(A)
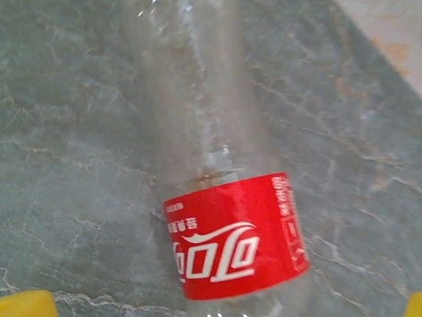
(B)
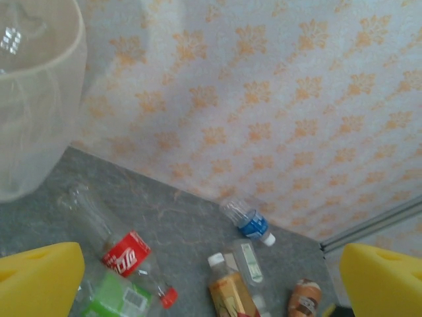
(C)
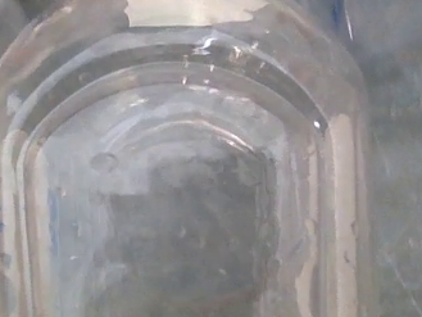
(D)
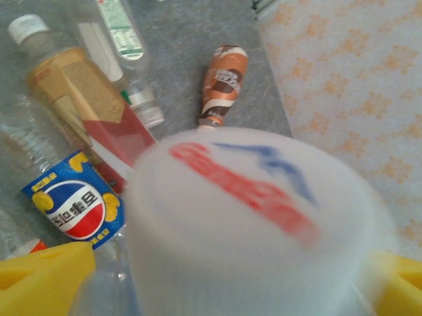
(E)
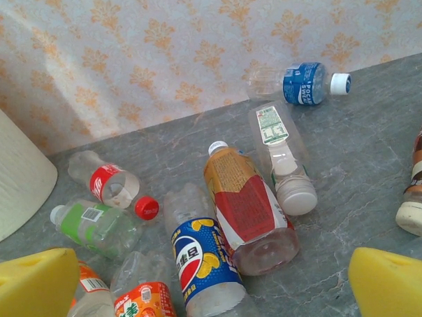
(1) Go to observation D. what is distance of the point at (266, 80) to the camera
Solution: The depth is 57.1 centimeters.
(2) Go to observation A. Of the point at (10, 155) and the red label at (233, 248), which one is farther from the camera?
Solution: The point at (10, 155), by depth.
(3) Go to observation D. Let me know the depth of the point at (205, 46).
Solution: Close to 45.7 centimeters.
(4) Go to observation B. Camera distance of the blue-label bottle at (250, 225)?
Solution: Approximately 62.0 centimeters.
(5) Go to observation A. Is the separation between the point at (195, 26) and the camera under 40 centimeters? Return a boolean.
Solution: true
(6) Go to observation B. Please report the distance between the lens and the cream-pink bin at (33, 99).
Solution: 16.4 centimeters, roughly.
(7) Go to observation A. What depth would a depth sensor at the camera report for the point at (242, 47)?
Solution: 23.2 centimeters, roughly.
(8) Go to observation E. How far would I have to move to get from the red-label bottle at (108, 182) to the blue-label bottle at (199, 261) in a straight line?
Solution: They're about 20.9 centimeters apart.
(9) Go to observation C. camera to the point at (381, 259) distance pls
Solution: Approximately 15.8 centimeters.
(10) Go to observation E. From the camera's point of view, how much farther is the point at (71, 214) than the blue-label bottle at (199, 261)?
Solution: Looks like 12.7 centimeters.
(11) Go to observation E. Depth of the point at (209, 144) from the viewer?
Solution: Close to 46.9 centimeters.
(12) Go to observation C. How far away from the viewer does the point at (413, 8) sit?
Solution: I'd say 17.7 centimeters.
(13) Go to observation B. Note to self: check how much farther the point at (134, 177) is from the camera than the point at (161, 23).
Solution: Roughly 17.7 centimeters.
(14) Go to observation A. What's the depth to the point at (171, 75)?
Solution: Approximately 16.4 centimeters.
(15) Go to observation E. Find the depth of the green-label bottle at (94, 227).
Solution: Close to 34.3 centimeters.
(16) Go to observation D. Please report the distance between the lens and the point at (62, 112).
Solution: About 23.0 centimeters.
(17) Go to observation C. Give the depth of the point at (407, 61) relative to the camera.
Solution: 17.3 centimeters or so.
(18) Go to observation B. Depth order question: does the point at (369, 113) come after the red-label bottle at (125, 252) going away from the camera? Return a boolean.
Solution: true
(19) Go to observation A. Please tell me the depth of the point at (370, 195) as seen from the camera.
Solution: Estimated at 23.5 centimeters.
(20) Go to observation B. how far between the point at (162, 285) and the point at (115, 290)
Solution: Around 8.3 centimeters, point to point.
